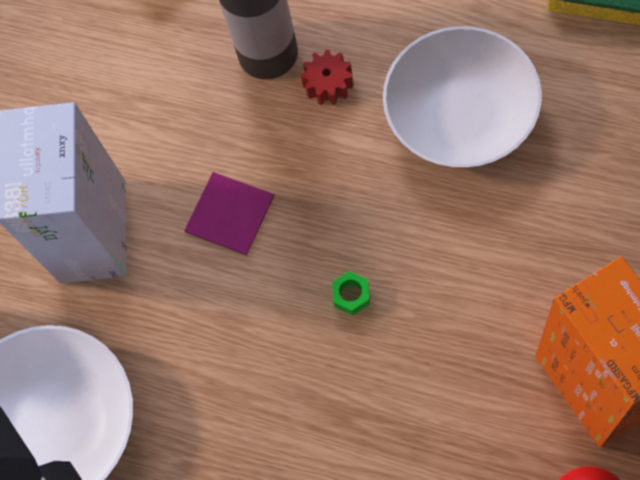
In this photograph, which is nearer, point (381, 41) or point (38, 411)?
point (38, 411)

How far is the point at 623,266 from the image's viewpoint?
0.835m

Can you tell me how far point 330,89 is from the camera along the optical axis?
107.8 centimetres

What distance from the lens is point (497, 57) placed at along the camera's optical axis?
1075 mm

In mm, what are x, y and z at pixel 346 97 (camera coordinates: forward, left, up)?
(1096, -25, 137)

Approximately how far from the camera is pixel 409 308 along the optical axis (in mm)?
1018

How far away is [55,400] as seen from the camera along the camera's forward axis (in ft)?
3.333

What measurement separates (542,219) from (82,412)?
0.448 m

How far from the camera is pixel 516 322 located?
3.296 ft

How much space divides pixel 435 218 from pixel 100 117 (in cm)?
34.3

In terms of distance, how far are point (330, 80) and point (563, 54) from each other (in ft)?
0.738

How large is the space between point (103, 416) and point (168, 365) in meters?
0.072

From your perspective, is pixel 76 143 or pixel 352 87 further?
pixel 352 87

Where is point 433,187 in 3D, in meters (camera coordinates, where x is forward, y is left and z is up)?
(1.057, -0.105, 0.049)

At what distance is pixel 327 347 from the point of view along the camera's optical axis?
101.3 cm

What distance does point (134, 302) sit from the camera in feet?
3.430

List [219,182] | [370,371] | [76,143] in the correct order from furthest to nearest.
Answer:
[219,182] > [370,371] > [76,143]
